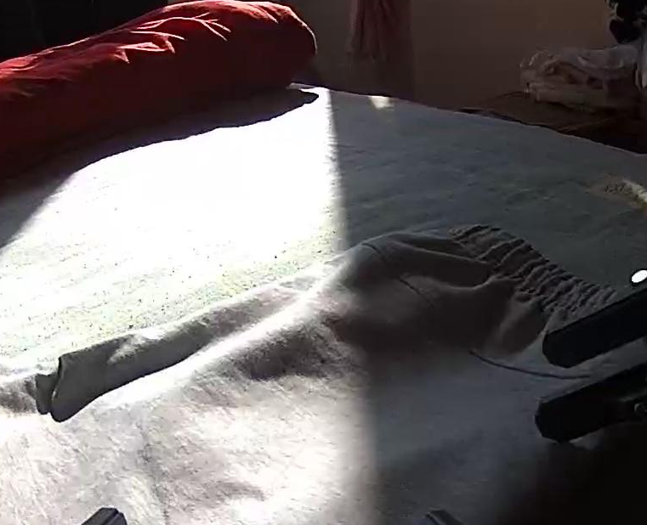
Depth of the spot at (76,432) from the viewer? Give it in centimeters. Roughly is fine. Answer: 26 centimeters
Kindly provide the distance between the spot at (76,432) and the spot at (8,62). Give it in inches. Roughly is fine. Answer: 43 inches
